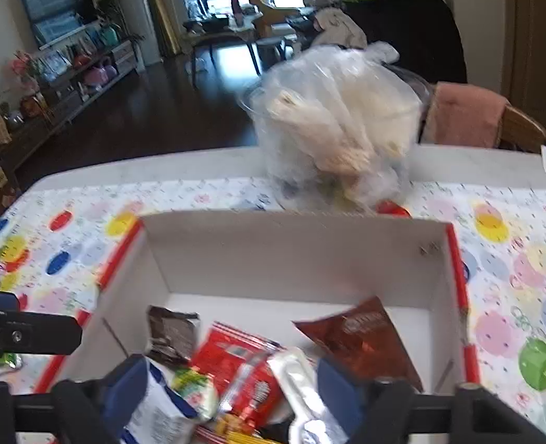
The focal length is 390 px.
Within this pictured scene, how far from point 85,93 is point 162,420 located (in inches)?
143.49

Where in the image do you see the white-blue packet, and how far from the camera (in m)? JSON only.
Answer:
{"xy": [159, 417], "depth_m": 0.256}

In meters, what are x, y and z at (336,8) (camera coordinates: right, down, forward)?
(0.349, -1.120, 1.807)

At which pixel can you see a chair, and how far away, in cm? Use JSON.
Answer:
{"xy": [477, 119], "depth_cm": 69.8}

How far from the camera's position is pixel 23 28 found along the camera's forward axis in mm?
2647

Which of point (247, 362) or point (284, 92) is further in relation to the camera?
point (284, 92)

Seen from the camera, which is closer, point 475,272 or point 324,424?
point 324,424

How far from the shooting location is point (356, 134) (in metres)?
0.403

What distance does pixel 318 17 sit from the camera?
182.8 centimetres

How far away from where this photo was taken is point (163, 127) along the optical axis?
2700mm

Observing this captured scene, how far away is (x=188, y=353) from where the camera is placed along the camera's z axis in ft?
1.063

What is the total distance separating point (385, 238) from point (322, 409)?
151 millimetres

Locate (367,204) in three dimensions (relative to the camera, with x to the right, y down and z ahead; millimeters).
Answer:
(112, -22, 453)

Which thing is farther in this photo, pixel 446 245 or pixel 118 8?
pixel 118 8

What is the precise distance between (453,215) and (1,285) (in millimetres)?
634

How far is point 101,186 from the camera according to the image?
2.085 ft

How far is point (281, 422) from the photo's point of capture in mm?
258

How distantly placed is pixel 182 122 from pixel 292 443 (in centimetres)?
272.3

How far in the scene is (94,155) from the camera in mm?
2516

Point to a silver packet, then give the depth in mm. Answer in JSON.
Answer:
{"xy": [305, 407], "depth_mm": 242}
